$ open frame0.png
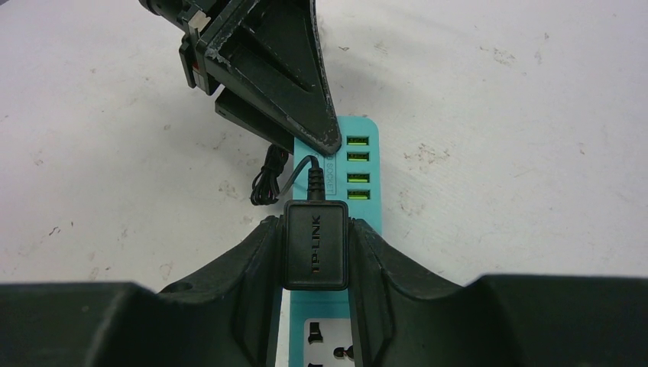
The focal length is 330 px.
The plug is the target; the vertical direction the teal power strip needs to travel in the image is down.
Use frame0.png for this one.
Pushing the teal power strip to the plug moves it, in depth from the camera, closer
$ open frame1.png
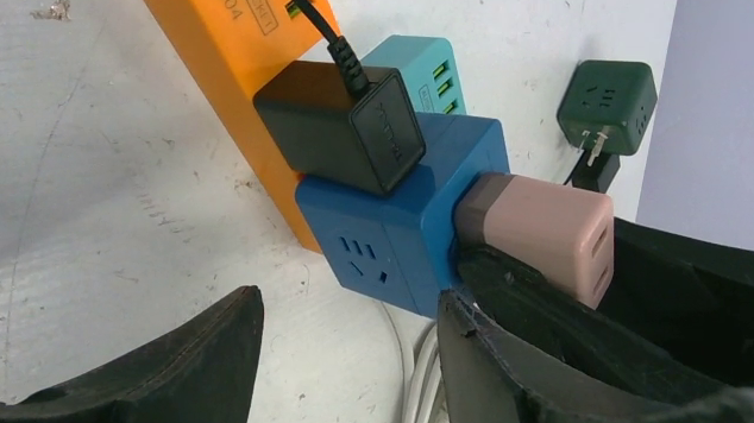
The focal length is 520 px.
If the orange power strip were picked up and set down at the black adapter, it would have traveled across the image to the right.
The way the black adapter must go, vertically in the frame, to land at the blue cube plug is down.
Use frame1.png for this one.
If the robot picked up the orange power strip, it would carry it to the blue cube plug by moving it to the right in the frame.
